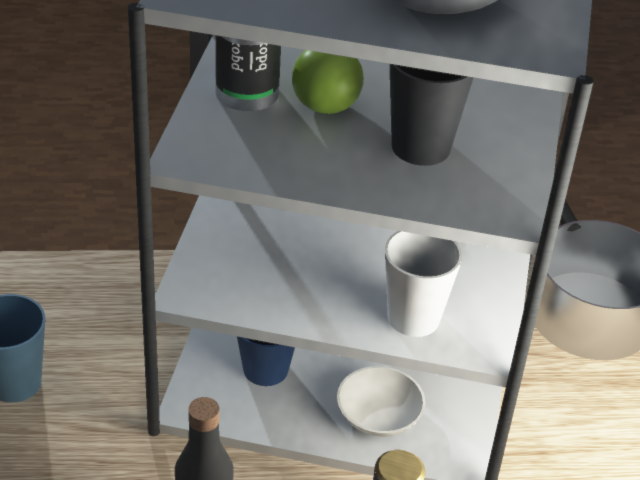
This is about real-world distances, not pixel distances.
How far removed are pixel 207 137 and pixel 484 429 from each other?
506 mm

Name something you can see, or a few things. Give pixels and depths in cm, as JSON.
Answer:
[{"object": "bowl", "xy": [381, 400], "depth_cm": 154.9}, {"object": "pot", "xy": [595, 278], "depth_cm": 175.9}]

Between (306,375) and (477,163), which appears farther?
(306,375)

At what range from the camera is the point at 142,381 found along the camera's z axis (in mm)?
1575

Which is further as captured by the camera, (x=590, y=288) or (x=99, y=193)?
(x=99, y=193)

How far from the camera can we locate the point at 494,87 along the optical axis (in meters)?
1.406

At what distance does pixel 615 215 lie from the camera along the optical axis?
302.5 cm

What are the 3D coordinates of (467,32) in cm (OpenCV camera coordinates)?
(13.1, -18.4, 113.5)

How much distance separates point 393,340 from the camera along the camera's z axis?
1369mm

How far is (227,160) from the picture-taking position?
1281mm

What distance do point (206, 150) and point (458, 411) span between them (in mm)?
484

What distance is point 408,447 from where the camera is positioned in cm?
150.2

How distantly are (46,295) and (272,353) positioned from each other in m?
0.352

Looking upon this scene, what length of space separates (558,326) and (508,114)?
380mm

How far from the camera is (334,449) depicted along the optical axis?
149.3 centimetres

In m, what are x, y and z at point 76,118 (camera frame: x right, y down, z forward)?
(-0.606, -0.302, 3.187)

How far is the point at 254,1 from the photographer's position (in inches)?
45.39

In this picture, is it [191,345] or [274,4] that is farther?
[191,345]
